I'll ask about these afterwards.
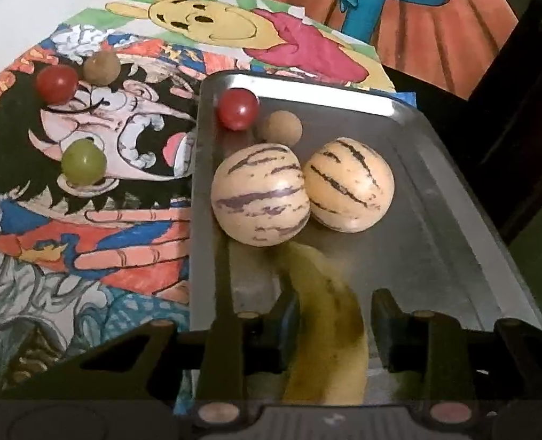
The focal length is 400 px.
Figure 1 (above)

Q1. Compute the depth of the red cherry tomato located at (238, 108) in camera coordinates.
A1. Around 26.9cm

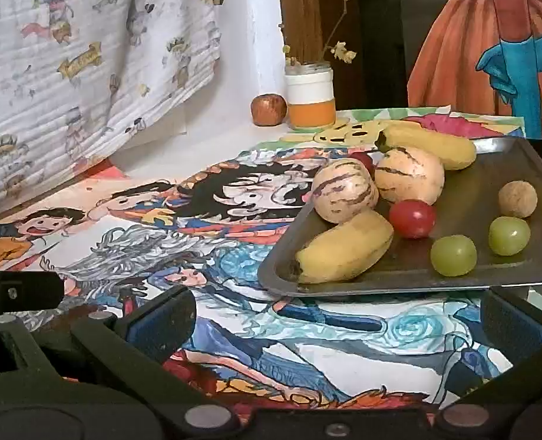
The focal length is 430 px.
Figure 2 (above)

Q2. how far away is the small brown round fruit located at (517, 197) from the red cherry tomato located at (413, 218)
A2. Around 7.7cm

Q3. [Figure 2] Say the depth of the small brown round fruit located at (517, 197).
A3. Around 26.9cm

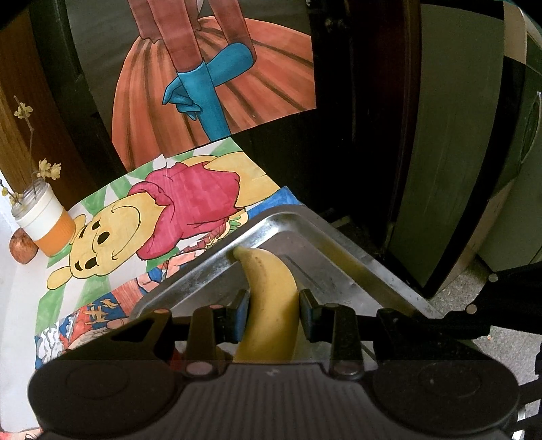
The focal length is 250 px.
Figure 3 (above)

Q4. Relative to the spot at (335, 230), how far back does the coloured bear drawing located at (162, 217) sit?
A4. Around 8.6cm

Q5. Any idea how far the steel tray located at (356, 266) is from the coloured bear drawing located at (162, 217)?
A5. Around 23.6cm

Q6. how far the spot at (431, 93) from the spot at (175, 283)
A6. Around 65.3cm

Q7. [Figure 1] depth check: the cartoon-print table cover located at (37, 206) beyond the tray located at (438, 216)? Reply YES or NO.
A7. NO

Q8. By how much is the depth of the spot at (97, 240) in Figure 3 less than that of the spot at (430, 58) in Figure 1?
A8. 48.3cm

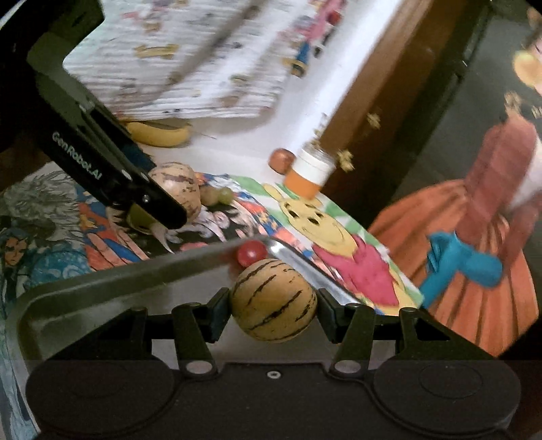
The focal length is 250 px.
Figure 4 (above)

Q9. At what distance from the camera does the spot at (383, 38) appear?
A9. Around 44.3cm

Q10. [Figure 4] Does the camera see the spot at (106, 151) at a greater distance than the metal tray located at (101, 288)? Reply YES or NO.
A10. NO

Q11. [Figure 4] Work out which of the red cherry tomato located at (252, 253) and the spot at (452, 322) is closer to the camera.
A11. The red cherry tomato located at (252, 253)

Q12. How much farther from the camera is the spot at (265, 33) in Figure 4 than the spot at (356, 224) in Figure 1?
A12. 15.9cm

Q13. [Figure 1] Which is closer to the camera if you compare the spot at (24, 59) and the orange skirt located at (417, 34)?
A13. The spot at (24, 59)

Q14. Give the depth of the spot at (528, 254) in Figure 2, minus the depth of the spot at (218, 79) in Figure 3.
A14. -30.2cm

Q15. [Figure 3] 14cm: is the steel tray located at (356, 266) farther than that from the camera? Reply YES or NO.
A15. YES

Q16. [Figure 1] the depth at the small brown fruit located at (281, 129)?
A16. Around 26.8cm

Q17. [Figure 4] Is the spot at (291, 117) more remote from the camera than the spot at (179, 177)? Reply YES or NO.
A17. YES

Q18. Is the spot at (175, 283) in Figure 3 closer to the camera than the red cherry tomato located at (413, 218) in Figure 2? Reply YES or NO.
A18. YES

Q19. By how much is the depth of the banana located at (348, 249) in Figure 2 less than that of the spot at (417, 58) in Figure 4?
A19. 23.1cm

